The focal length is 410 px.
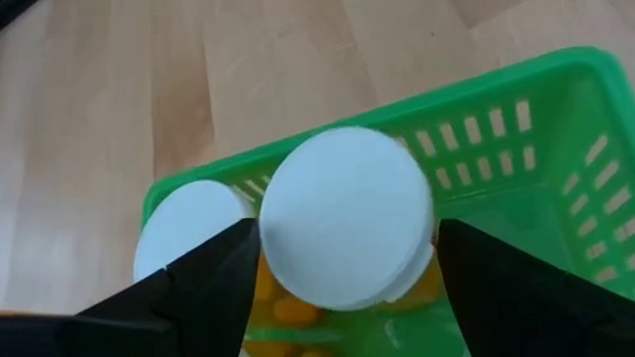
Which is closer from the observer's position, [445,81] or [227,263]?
[227,263]

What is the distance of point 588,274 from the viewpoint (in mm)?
129

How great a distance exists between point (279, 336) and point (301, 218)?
0.229ft

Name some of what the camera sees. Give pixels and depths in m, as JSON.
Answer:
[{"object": "white cap", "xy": [347, 216], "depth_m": 0.101}, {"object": "basket", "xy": [548, 125], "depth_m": 0.123}]

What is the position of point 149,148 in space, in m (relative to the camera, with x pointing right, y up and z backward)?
(-0.106, 0.019, -0.253)

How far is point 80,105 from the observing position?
30.9cm

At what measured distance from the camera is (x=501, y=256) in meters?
0.082

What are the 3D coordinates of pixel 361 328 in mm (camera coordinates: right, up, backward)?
(17, -58, -159)

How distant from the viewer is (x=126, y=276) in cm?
22.4

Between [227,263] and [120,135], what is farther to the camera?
[120,135]

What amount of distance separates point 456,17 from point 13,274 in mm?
320

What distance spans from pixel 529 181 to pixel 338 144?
0.080 metres

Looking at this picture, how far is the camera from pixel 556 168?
0.445 feet

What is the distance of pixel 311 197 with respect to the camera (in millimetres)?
106

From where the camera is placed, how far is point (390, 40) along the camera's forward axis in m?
0.198

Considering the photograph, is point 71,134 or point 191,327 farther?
point 71,134

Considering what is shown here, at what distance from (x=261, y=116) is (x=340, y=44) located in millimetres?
56

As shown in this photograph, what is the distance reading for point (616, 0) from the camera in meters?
0.157
